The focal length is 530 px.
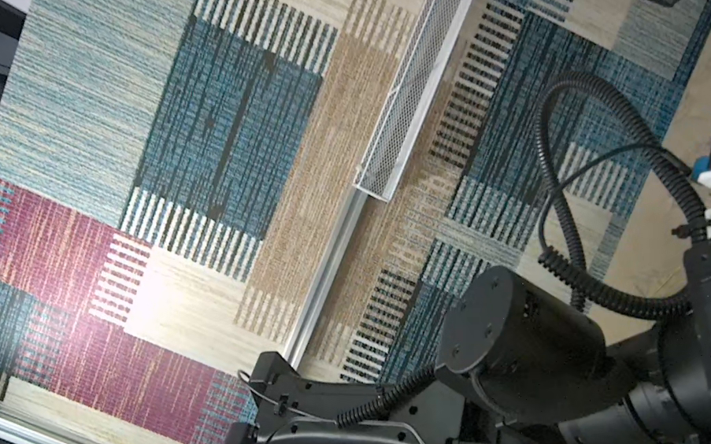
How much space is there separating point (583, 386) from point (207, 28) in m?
0.752

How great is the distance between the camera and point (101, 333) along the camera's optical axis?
0.841 m

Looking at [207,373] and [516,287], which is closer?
[516,287]

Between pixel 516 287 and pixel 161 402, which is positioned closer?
pixel 516 287

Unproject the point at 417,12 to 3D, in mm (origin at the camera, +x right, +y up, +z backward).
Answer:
(95, 297, -842)

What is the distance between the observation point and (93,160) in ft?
2.716

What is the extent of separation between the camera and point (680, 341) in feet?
0.767

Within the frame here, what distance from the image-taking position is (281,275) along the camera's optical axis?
850 millimetres

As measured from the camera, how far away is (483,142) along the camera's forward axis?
0.854 meters

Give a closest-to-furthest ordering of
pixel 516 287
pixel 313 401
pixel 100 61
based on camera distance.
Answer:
pixel 516 287 → pixel 313 401 → pixel 100 61

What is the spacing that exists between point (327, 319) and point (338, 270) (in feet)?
0.254

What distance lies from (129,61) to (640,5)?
2.582 ft

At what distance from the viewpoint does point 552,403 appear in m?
0.247

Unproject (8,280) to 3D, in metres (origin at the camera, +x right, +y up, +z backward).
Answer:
(-0.544, -0.089, -0.831)

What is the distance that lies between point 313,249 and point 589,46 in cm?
52.3

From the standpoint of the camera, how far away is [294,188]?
0.845m

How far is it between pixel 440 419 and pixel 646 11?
778 millimetres

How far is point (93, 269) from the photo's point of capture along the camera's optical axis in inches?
32.91

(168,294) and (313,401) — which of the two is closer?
(313,401)

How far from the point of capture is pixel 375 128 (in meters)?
0.793

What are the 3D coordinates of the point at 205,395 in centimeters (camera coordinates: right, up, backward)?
(-24.6, -26.9, -85.4)

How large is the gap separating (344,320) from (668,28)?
26.22 inches

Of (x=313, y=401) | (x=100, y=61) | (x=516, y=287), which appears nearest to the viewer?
(x=516, y=287)
